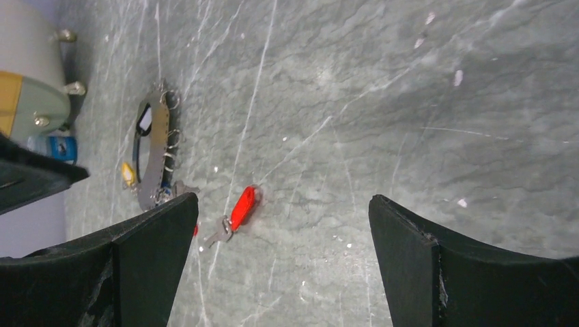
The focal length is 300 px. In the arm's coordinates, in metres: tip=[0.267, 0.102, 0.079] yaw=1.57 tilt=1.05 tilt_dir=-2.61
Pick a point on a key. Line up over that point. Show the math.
Key: at (222, 236)
Where the gripper would land: (355, 187)
Offset right in the picture ≈ -0.149 m
Offset up in the picture ≈ -0.061 m
Picture right, in the arm's axes = (cos(yaw), sin(yaw)) = (cos(1.57), sin(1.57)) = (0.001, 1.000)
Picture up, in the arm's axes = (-sin(yaw), cos(yaw)) = (-1.000, 0.001)
Move = offset right × picture right + offset up × picture up = -0.149 × (0.001, 1.000) + (-0.061) × (-1.000, 0.001) = (0.061, -0.149) m
New position = tip + move = (0.267, 0.102) + (0.061, -0.149) = (0.328, -0.047) m
Length of the move = √(0.061² + (-0.149)²) = 0.161 m
Lined up to begin with (within 0.02 m)? 0.161 ≥ 0.02, so no
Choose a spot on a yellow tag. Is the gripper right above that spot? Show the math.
Yellow tag: at (127, 172)
Where the gripper would land: (355, 187)
Offset right in the picture ≈ -0.383 m
Offset up in the picture ≈ -0.005 m (measured in the arm's xy plane; from this camera angle, the point appears above the landing spot)
Picture right, in the arm's axes = (cos(yaw), sin(yaw)) = (cos(1.57), sin(1.57)) = (0.001, 1.000)
Picture up, in the arm's axes = (-sin(yaw), cos(yaw)) = (-1.000, 0.001)
Move = offset right × picture right + offset up × picture up = -0.383 × (0.001, 1.000) + (-0.005) × (-1.000, 0.001) = (0.005, -0.383) m
New position = tip + move = (0.267, 0.102) + (0.005, -0.383) = (0.272, -0.281) m
Length of the move = √(0.005² + (-0.383)²) = 0.383 m
Lined up (within 0.02 m)? 0.383 ≥ 0.02, so no
